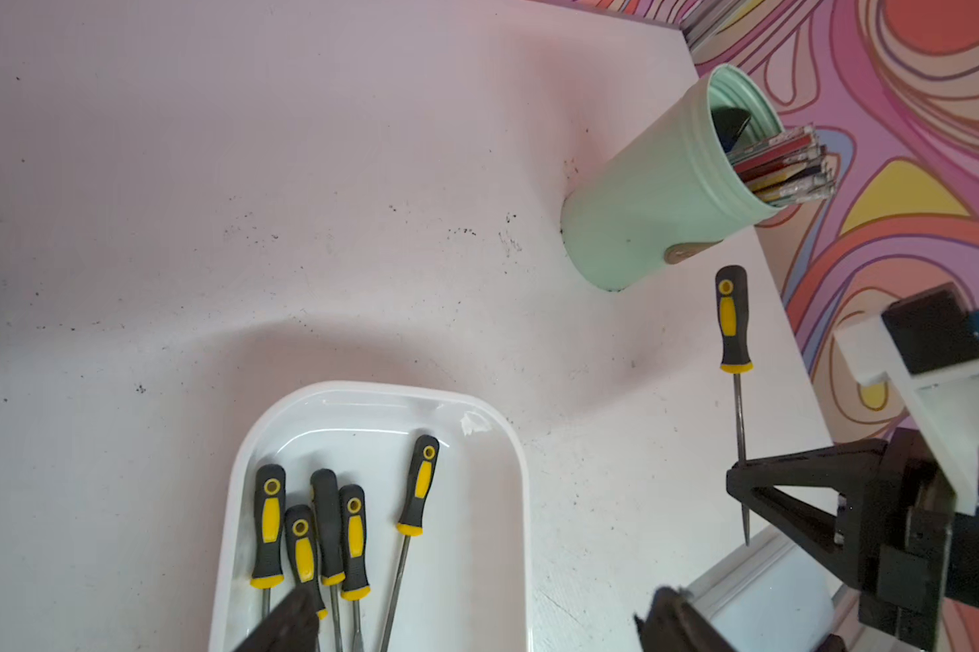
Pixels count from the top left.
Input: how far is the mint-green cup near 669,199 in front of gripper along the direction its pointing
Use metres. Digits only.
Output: 0.287
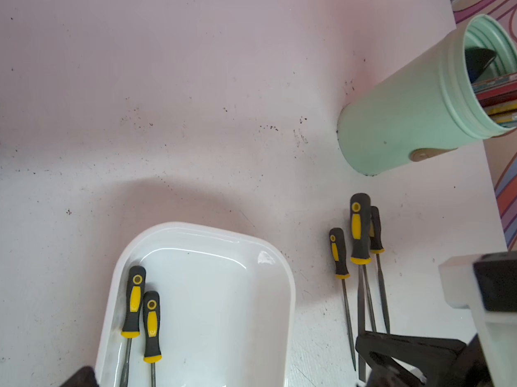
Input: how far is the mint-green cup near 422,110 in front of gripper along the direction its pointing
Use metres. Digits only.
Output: 0.244
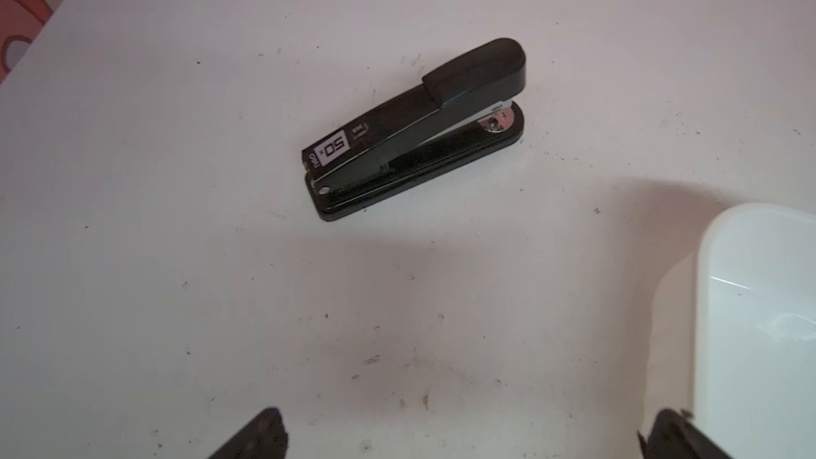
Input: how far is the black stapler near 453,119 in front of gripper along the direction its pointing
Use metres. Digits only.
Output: 0.168
